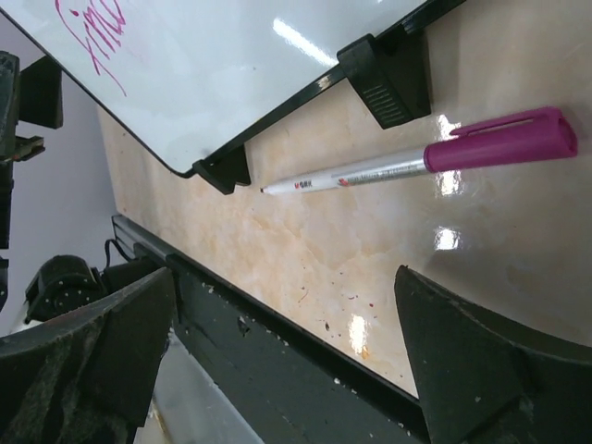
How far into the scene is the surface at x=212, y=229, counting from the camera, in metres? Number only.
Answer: 0.33
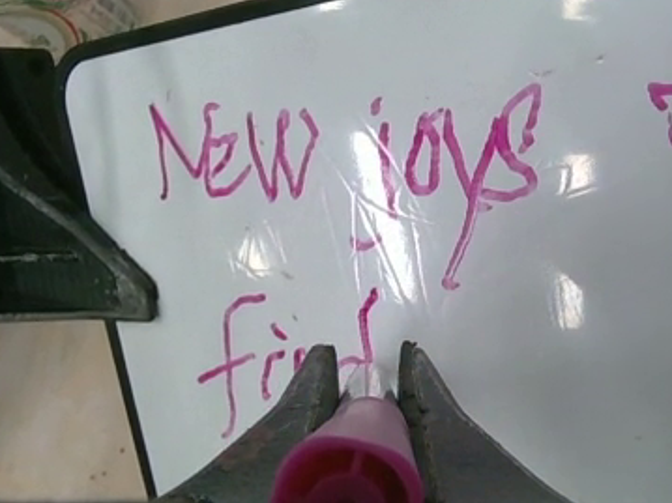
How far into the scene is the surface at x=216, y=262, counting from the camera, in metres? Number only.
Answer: 0.25
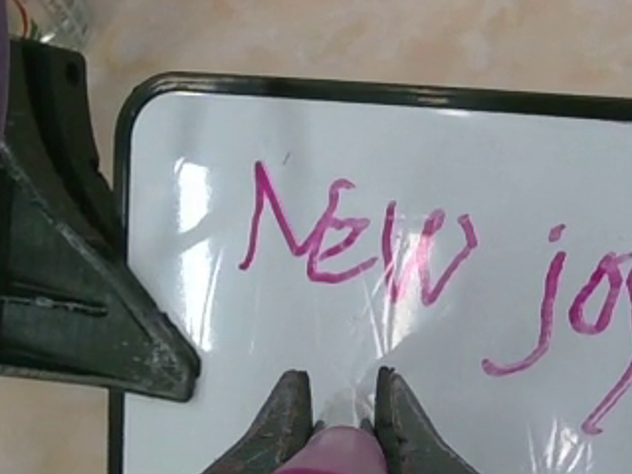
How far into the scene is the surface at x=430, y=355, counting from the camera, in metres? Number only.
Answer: 0.21
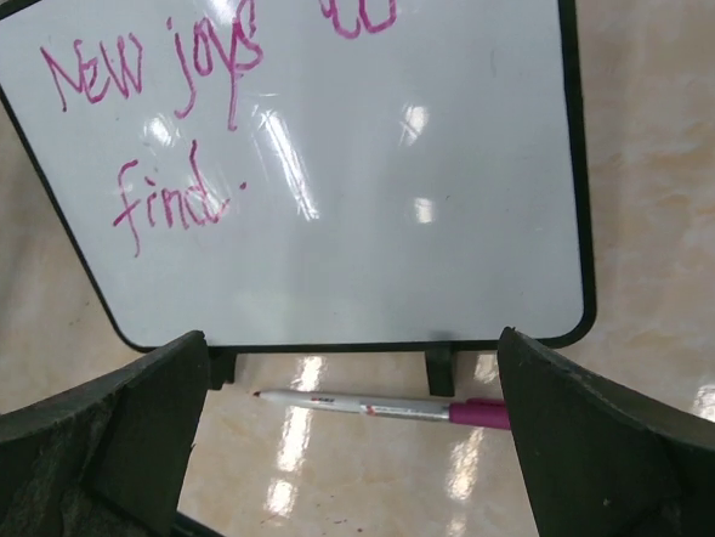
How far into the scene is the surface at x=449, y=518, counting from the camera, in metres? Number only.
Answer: 0.24
